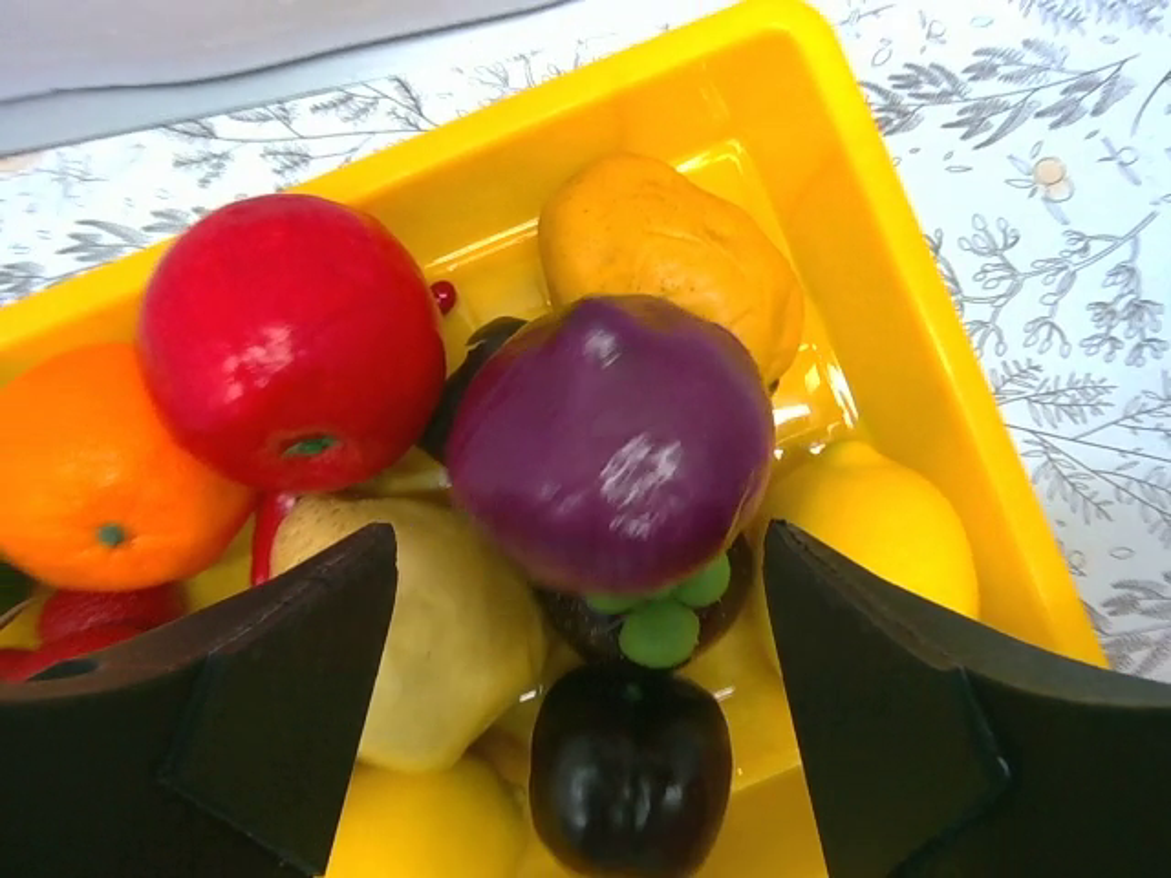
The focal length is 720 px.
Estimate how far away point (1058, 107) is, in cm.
26.5
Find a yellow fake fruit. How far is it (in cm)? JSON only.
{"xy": [628, 227], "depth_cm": 20.2}
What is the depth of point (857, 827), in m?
0.10
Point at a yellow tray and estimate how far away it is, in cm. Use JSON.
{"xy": [745, 96], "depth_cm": 22.4}
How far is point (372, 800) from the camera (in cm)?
20.7
